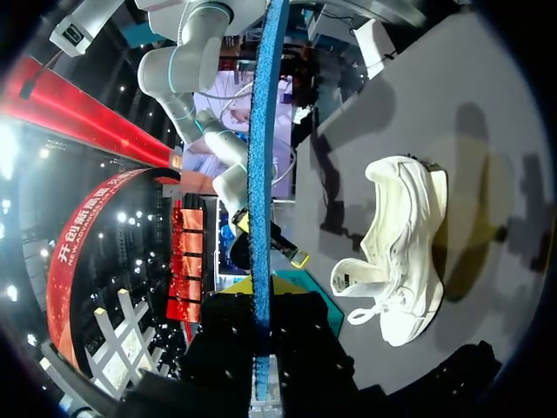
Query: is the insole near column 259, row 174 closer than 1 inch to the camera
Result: no
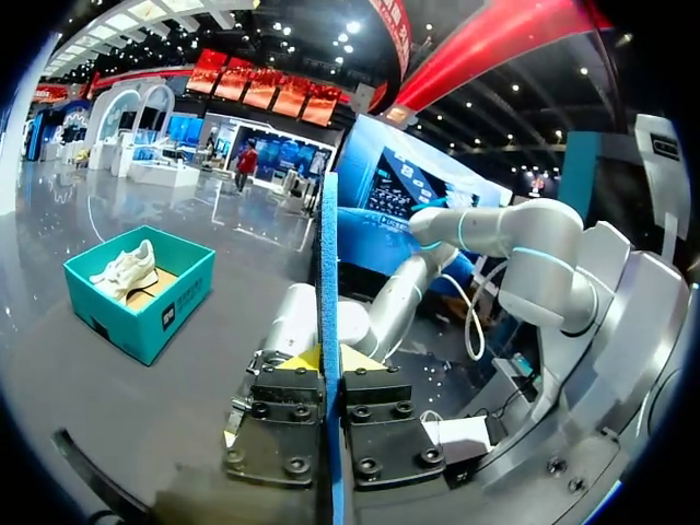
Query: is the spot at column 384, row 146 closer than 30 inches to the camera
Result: no
